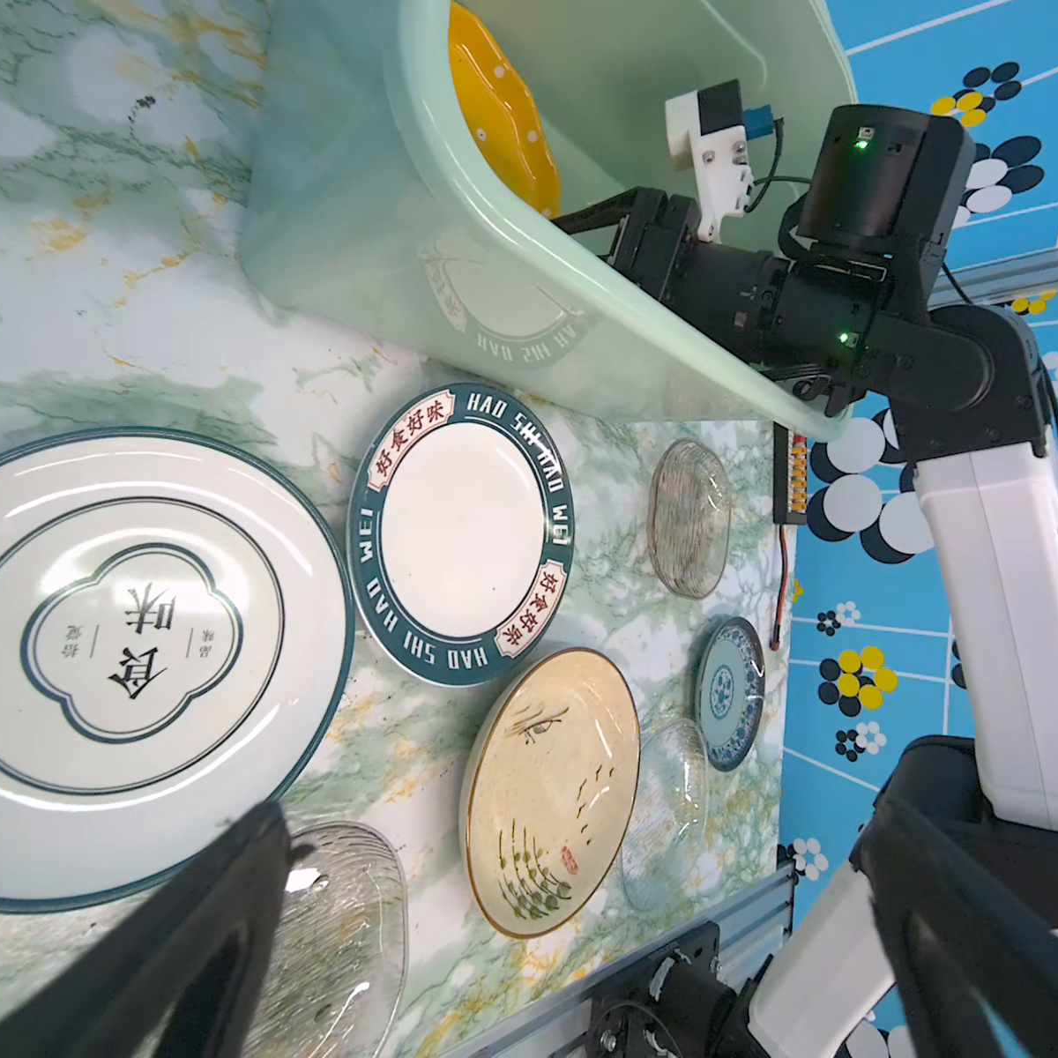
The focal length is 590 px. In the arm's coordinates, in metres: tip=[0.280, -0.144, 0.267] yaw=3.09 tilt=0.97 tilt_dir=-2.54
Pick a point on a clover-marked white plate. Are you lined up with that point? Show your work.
Clover-marked white plate: pixel (77, 666)
Where the gripper would land if it went straight down: (128, 645)
Error right in the image ~ -0.017 m
Error up in the image ~ -0.006 m
Image right, in the arm's axes = (cos(yaw), sin(yaw)) = (cos(3.09), sin(3.09)) = (-0.999, 0.052)
Image up, in the arm's axes = (-sin(yaw), cos(yaw)) = (-0.052, -0.999)
Move = error right * image right + error up * image up = -0.017 * (-0.999, 0.052) + (-0.006) * (-0.052, -0.999) = (0.017, 0.005) m
Target = tip + move = (0.280, -0.144) + (0.017, 0.005) = (0.297, -0.139) m
Distance to move = sqrt(0.017**2 + 0.005**2) = 0.018 m
Lined up (within 0.02 m)? 0.018 < 0.02, so yes
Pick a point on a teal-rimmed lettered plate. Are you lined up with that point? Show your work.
Teal-rimmed lettered plate: pixel (465, 497)
Where the gripper would land if it went straight down: (128, 645)
Error right in the image ~ 0.180 m
Error up in the image ~ 0.066 m
Image right, in the arm's axes = (cos(yaw), sin(yaw)) = (cos(3.09), sin(3.09)) = (-0.999, 0.052)
Image up, in the arm's axes = (-sin(yaw), cos(yaw)) = (-0.052, -0.999)
Move = error right * image right + error up * image up = 0.180 * (-0.999, 0.052) + 0.066 * (-0.052, -0.999) = (-0.183, -0.057) m
Target = tip + move = (0.280, -0.144) + (-0.183, -0.057) = (0.097, -0.201) m
Distance to move = sqrt((-0.183)**2 + (-0.057)**2) = 0.192 m
Lined up (within 0.02 m)? 0.192 >= 0.02, so no
